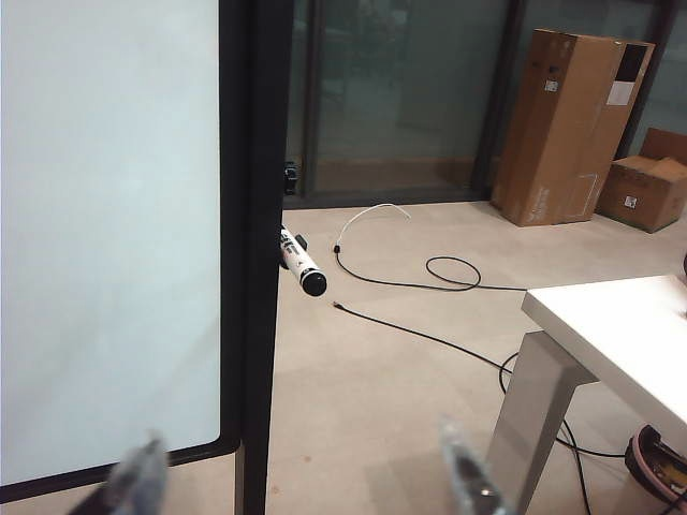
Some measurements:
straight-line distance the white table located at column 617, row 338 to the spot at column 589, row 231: 2.79 m.
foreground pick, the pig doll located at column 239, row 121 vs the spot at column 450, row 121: Pig doll not found.
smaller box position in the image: column 644, row 192
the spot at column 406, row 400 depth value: 1.42 m.
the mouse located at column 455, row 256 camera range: Can't see any mouse.
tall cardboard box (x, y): column 569, row 122
